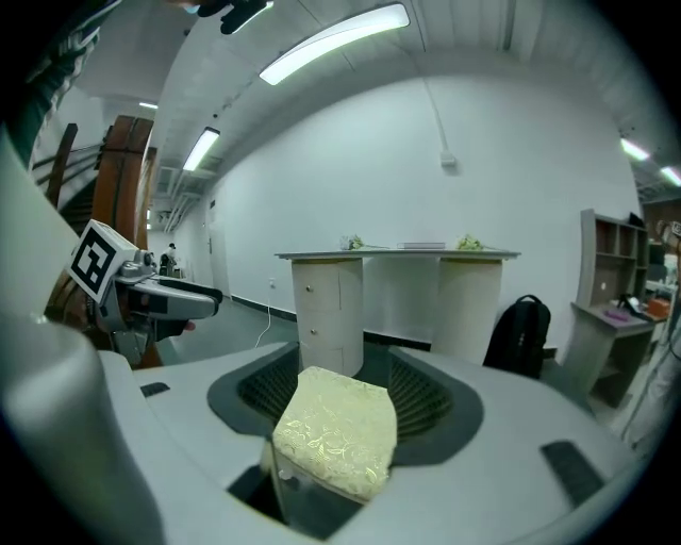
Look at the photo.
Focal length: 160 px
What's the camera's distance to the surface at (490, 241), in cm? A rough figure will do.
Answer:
Around 62 centimeters.
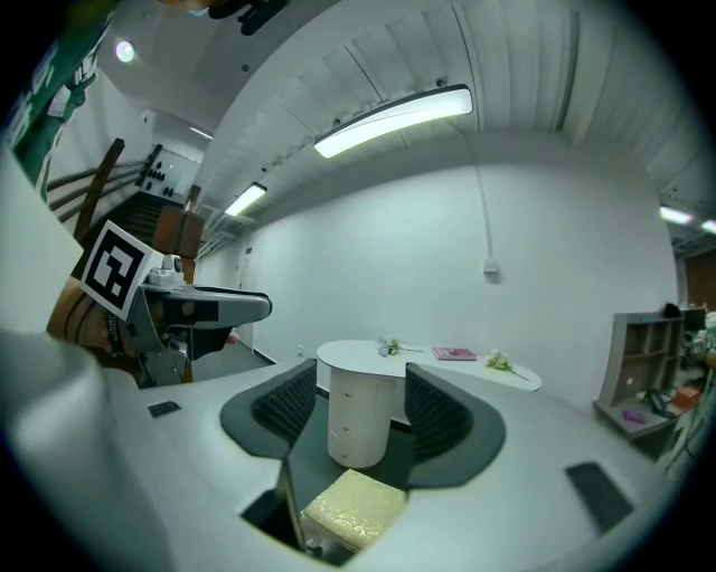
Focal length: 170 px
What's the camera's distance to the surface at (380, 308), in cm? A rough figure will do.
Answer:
Around 126 centimeters.
